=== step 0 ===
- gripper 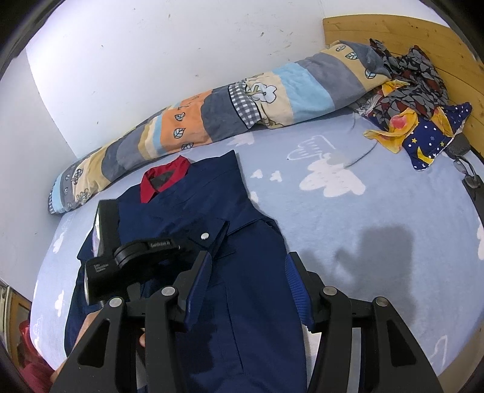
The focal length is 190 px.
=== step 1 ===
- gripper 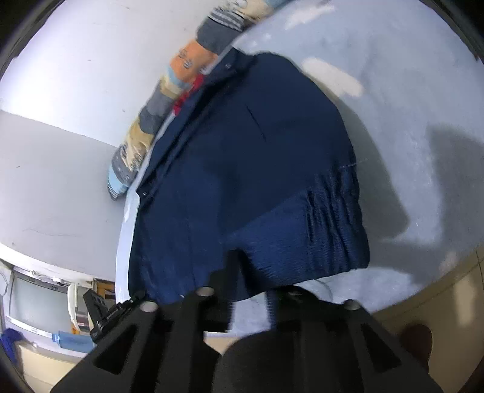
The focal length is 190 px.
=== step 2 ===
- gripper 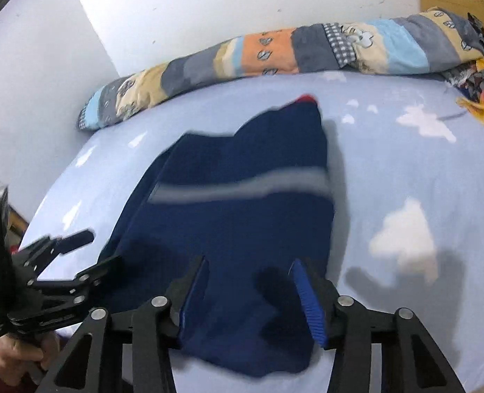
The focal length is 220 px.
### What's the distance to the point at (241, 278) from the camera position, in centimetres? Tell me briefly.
That's 18 centimeters.

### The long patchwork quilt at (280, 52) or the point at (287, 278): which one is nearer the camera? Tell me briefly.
The point at (287, 278) is in front.

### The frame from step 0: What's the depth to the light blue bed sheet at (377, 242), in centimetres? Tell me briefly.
21 centimeters.

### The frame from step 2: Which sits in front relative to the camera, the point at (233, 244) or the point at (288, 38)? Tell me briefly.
The point at (233, 244) is the nearer one.

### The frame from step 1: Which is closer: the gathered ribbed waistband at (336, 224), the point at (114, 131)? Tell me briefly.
The gathered ribbed waistband at (336, 224) is the nearer one.

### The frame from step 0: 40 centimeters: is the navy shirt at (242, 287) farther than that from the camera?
No.

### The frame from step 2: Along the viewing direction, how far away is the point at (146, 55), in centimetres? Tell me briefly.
95 centimeters, roughly.

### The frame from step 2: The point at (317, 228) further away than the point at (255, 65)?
No.

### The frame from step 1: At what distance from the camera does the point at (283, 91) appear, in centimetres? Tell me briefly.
Approximately 19 centimeters.

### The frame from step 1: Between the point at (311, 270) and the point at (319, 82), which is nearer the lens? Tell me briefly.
The point at (311, 270) is nearer the lens.

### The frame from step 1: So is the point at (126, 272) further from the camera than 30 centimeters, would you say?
Yes.

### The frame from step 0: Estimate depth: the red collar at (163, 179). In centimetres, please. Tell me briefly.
About 46 centimeters.

